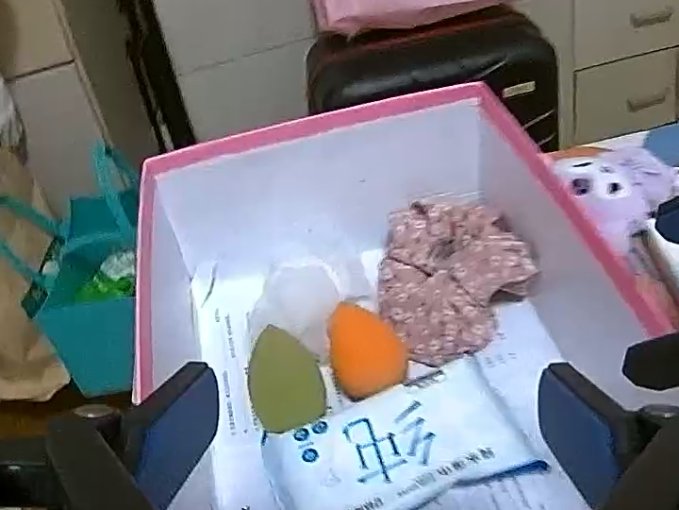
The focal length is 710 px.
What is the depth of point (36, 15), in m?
1.04
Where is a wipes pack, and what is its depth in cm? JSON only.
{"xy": [392, 457], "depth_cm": 31.5}
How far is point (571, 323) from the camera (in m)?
0.34
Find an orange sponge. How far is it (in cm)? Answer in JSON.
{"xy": [365, 352], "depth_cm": 35.1}
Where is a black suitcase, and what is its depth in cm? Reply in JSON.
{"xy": [428, 70], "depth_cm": 93.3}
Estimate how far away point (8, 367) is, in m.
0.97
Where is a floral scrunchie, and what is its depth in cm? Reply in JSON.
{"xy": [447, 280], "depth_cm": 38.6}
